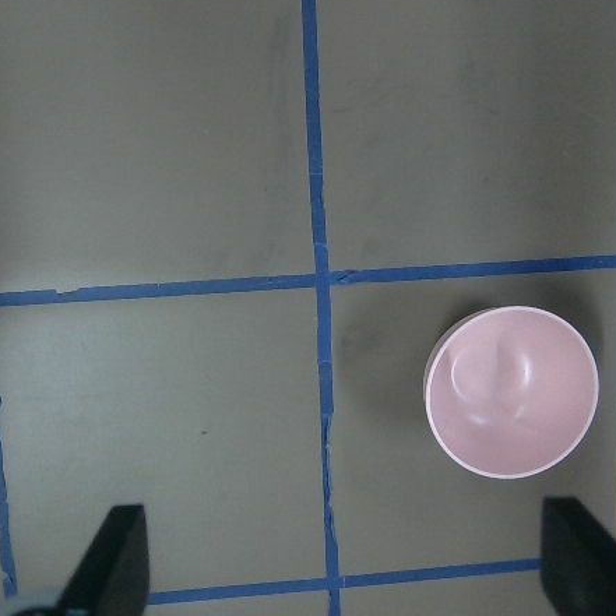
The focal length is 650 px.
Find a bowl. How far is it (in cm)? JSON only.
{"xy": [510, 384], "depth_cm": 48.1}
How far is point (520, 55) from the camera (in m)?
0.456
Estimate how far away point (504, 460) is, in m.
0.456
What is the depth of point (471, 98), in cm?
45.8
